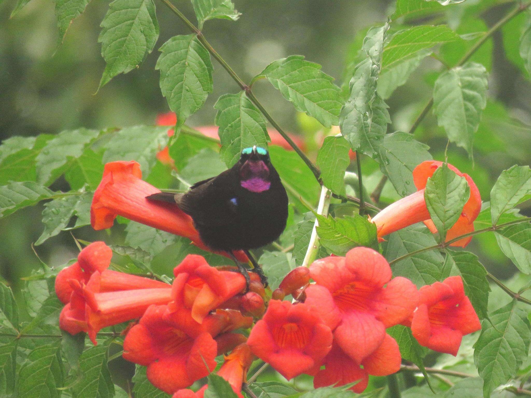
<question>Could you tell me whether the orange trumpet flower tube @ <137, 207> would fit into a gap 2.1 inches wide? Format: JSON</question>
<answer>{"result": true}</answer>
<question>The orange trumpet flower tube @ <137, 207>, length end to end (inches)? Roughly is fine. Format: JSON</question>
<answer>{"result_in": 3}</answer>
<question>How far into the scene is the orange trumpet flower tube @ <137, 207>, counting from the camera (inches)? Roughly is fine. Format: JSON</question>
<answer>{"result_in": 16}</answer>
